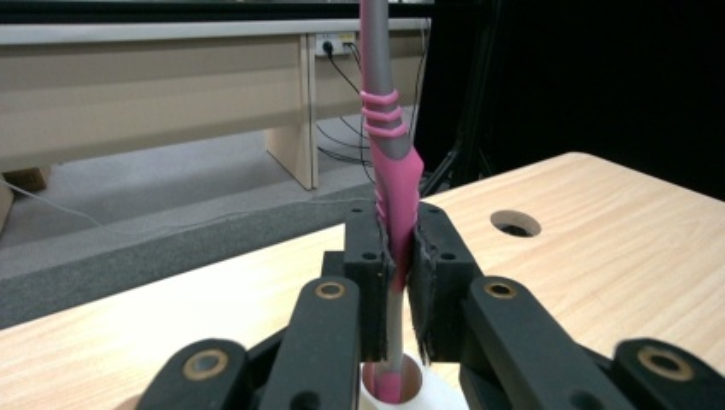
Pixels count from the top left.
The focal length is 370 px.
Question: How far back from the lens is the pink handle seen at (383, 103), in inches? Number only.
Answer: 3.1

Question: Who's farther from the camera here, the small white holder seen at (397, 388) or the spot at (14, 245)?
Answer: spot at (14, 245)

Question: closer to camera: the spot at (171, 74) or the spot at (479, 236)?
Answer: spot at (479, 236)

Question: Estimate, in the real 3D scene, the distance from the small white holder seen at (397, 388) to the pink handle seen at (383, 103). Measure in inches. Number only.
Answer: 2.7

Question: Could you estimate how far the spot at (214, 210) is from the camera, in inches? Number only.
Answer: 61.8

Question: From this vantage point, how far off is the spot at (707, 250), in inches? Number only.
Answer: 13.6

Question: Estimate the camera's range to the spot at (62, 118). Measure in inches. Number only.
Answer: 44.3

